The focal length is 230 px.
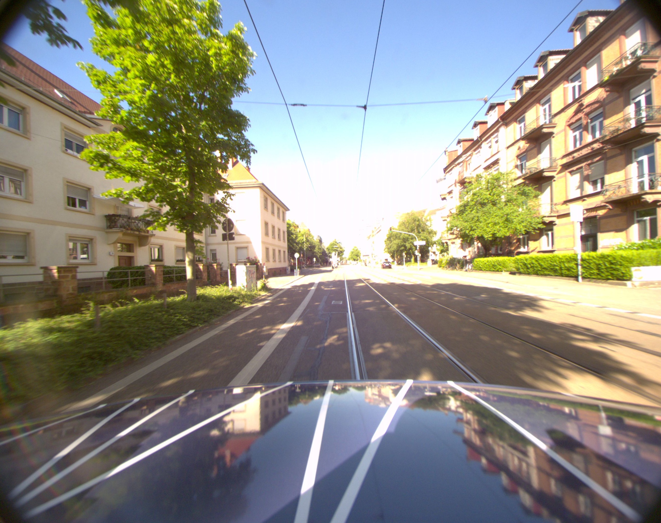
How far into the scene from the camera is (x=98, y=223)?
14.0m

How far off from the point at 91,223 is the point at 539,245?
33120mm

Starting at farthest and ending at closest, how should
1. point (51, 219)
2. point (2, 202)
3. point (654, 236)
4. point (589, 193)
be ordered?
point (589, 193), point (654, 236), point (51, 219), point (2, 202)

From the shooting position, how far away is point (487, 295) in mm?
10612

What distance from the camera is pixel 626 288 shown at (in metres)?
9.46

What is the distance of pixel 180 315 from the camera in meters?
6.01

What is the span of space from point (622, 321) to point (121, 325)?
11.7 metres

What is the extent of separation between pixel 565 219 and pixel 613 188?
3599 mm

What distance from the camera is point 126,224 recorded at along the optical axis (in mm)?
15984

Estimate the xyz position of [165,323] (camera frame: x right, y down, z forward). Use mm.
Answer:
(-3912, 1386, 5449)

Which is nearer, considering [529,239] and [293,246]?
[529,239]

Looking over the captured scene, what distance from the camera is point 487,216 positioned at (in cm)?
1900

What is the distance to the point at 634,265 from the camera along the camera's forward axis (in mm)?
9296

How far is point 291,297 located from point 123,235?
13.1 m

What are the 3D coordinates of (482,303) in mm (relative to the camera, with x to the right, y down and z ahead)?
(5622, 1483, 8685)

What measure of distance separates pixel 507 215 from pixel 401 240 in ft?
120

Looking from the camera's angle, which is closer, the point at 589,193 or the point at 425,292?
the point at 425,292

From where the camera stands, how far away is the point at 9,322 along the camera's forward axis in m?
6.02

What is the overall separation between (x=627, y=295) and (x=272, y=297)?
1481cm

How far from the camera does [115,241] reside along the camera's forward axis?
47.6 feet

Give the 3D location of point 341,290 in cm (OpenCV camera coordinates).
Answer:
(60, 160, 1430)

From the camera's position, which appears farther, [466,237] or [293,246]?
[293,246]

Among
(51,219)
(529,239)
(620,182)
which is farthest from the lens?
(529,239)
